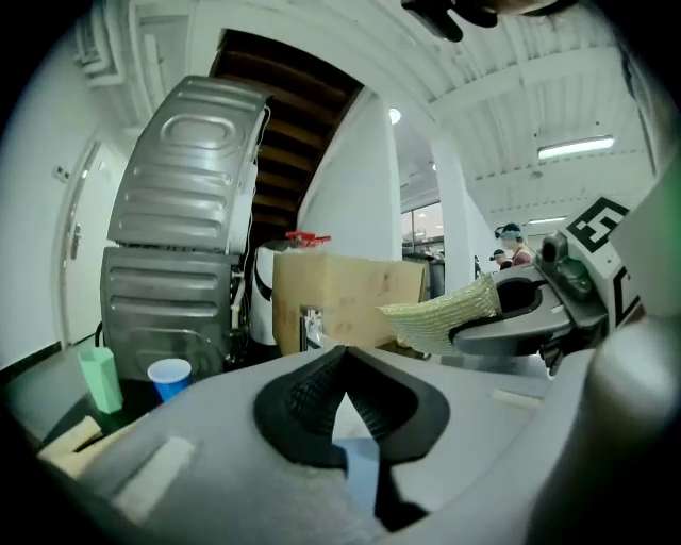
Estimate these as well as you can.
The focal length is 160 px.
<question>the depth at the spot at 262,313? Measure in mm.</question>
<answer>1126 millimeters</answer>
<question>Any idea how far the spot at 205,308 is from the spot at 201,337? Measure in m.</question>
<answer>0.106 meters</answer>
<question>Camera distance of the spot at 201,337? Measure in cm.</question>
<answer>41.3 centimeters</answer>
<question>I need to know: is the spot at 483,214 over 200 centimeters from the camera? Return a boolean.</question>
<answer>true</answer>
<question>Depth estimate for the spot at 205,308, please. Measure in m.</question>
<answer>0.431 meters</answer>
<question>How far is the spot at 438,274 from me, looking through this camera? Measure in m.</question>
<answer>1.472 meters</answer>
